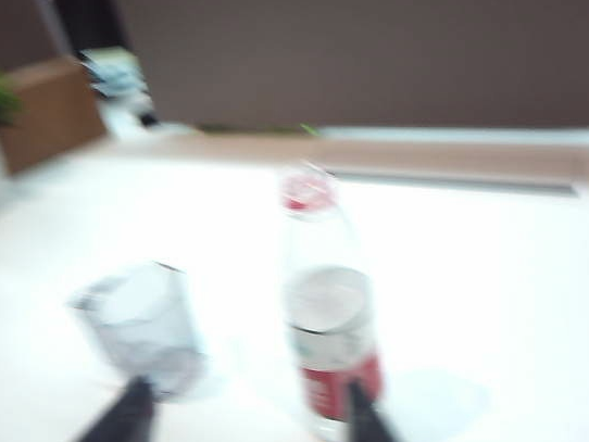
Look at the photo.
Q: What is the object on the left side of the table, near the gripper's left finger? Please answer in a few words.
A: A clear cup
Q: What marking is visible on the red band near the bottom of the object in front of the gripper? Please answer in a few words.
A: Blurry white marking
Q: Which of the bottle at pixel x=325, y=314 and the point at pixel x=145, y=325 is at the greater distance from the camera?
A: the point at pixel x=145, y=325
Q: What's the z-distance of pixel x=450, y=163 from the camera? I need it in centimetres.
A: about 70.4 cm
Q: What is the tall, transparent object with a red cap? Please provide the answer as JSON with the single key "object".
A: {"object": "bottle"}
Q: So how far away from us is pixel x=10, y=440 in this picture? I need it in centimetres.
A: about 45.4 cm
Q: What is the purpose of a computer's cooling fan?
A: A cooling fan moves air through the computer to carry heat away from its components.
